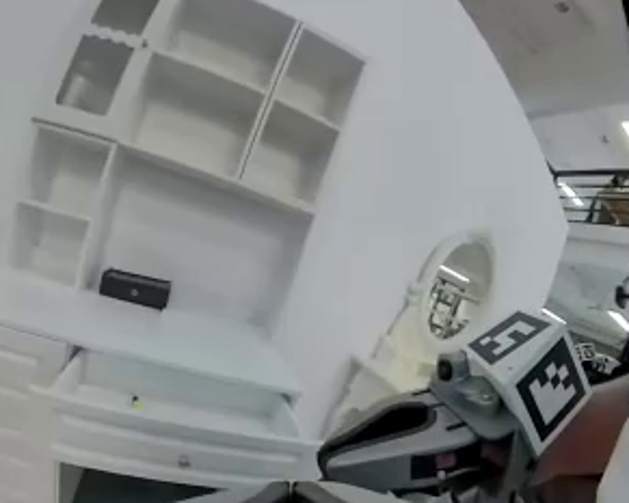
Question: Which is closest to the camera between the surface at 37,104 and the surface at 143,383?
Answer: The surface at 143,383.

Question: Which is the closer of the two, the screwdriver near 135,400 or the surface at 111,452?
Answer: The surface at 111,452.

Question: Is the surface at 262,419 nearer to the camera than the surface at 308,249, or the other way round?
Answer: The surface at 262,419.

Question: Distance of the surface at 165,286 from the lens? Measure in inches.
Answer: 42.0 inches.

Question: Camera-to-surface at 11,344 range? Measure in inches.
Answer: 21.1 inches.

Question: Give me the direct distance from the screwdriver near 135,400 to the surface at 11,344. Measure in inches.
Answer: 12.5 inches.

